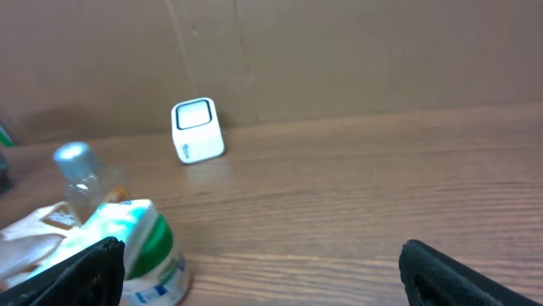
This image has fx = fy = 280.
Prompt: If the robot turns its camera a little to the right, does the green lid move toward the middle of the view?
Response: No.

Prompt: Suppose the green lid and a cup placed at the exact middle of the image trade positions. Which way does the cup travel, right or left?
Response: Left.

Prompt: If the green lid were picked up and set down right beside the white barcode scanner, would it have moved mostly away from the camera or toward the camera?
Response: Away from the camera.

